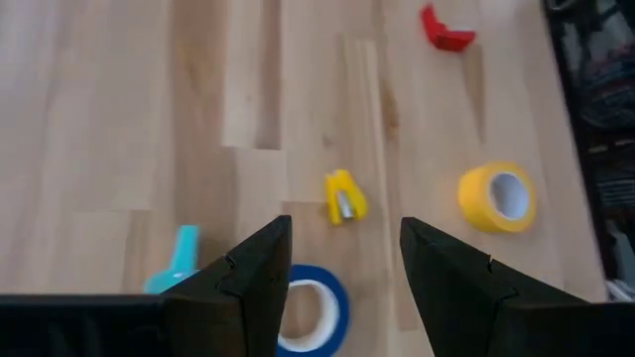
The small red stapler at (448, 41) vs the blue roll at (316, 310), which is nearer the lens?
The blue roll, I think.

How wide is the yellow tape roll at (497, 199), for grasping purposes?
Approximately 6.3 centimetres.

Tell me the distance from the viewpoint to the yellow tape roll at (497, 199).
Maybe 28.8 centimetres.

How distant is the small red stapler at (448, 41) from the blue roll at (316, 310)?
It comes to 27.6 centimetres.

